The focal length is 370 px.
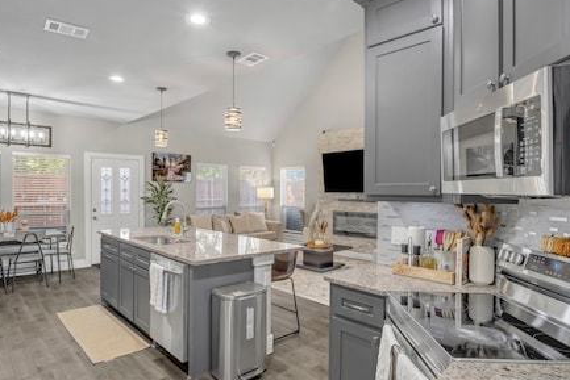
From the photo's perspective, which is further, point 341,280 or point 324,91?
point 324,91

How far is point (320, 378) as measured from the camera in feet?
9.09

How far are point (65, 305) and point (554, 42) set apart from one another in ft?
16.8

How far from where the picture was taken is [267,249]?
3.15 meters

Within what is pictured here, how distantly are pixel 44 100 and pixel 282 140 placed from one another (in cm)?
546

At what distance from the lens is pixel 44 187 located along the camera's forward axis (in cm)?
593

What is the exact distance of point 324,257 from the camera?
6627 millimetres

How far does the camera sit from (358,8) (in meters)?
2.63

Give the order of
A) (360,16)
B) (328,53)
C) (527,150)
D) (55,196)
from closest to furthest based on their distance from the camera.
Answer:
1. (527,150)
2. (360,16)
3. (55,196)
4. (328,53)

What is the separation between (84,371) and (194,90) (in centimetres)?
336

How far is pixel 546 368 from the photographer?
111cm

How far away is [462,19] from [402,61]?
382 mm

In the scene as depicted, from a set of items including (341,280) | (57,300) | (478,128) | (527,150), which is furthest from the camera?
(57,300)

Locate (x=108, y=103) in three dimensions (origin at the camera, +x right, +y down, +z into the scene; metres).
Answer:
(-2.61, -1.28, 5.29)

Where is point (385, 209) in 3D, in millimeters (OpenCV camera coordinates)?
(709, 144, 2658)

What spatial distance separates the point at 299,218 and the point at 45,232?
211 inches

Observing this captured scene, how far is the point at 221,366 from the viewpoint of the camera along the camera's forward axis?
2.66 meters

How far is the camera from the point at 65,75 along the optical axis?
4.07 meters

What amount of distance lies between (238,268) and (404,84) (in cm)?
184

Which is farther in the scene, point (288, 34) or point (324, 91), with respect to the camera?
point (324, 91)

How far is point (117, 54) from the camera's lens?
343 cm

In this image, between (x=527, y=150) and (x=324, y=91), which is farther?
(x=324, y=91)

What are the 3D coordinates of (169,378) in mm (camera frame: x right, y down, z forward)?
(-885, 1436, 2709)
